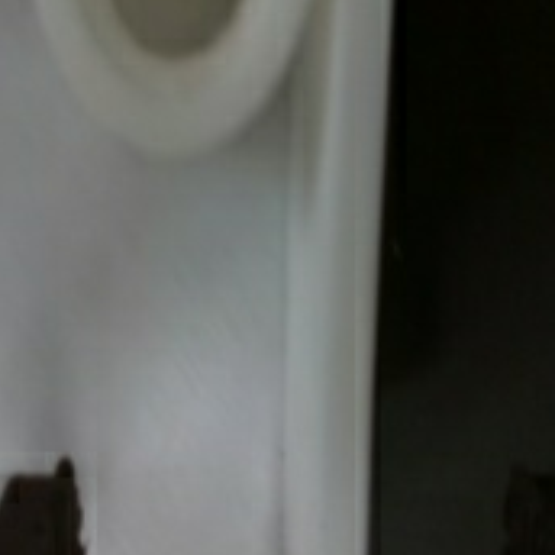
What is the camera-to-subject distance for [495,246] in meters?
0.095

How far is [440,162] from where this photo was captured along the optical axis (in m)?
0.088

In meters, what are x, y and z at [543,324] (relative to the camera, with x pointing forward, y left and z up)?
(0.109, -0.055, -0.005)

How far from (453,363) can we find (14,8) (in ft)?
0.277

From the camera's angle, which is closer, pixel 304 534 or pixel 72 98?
pixel 72 98

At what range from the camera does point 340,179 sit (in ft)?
0.312

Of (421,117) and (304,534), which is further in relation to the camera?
(304,534)

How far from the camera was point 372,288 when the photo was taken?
0.300 ft

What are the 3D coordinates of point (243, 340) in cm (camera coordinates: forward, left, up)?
(9.8, 0.7, -0.7)

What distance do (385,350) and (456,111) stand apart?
27 millimetres

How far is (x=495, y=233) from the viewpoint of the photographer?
9.4cm

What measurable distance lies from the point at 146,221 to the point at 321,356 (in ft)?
0.120

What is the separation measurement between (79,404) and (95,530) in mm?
15

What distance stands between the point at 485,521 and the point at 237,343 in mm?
54

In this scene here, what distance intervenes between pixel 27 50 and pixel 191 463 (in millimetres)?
52

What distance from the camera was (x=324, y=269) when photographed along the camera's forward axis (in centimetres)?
9.8

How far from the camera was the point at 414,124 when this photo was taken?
86 mm

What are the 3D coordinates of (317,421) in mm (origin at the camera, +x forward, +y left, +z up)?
(102, -8, -16)

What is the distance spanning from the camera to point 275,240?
0.096 meters

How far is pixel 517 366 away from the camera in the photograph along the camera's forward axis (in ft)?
0.342
